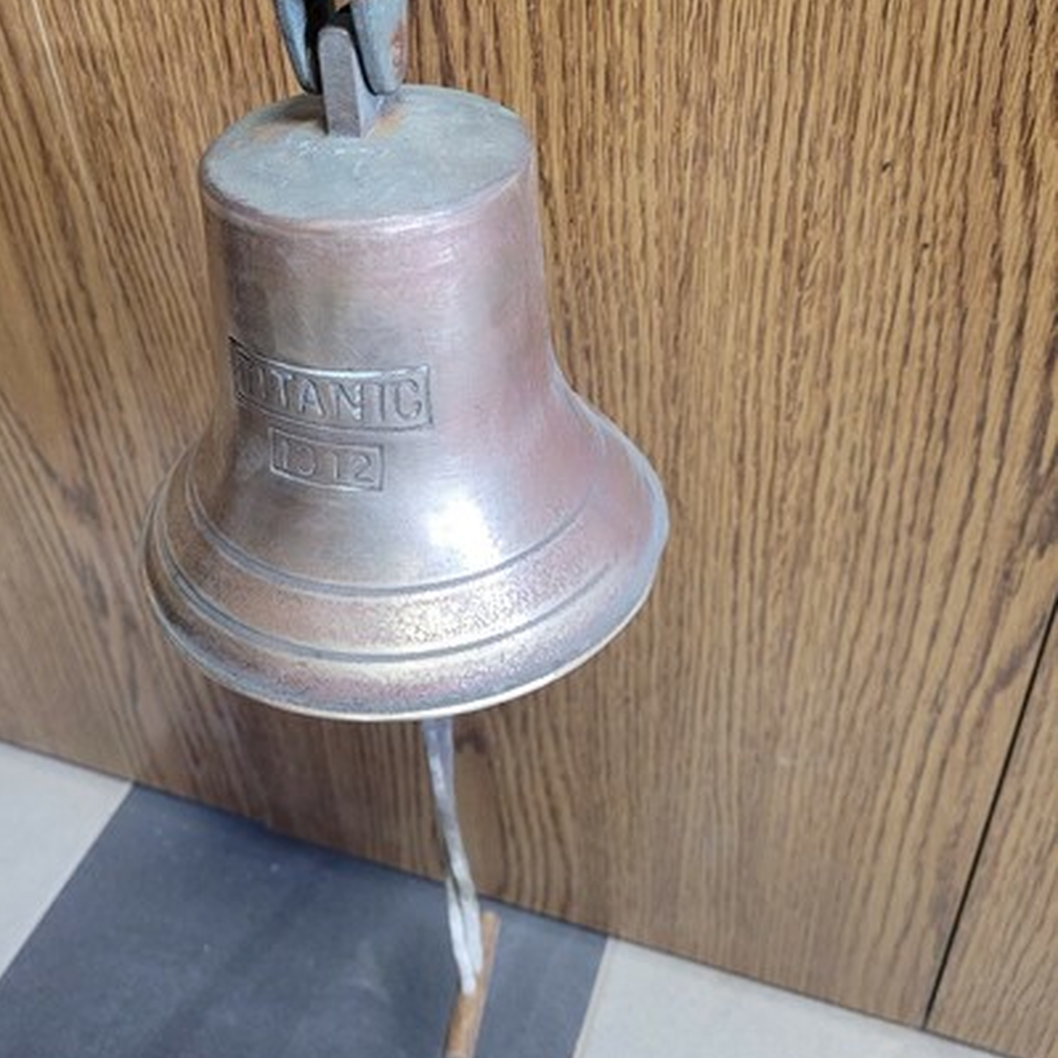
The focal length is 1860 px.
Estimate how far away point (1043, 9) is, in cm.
69.1
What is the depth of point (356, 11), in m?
0.553
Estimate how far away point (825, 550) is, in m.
0.878
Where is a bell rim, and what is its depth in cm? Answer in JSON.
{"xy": [401, 704], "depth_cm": 60.6}
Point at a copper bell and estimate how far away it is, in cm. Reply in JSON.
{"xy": [391, 316], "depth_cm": 58.2}
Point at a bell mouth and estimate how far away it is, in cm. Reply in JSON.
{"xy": [409, 621], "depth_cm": 61.2}
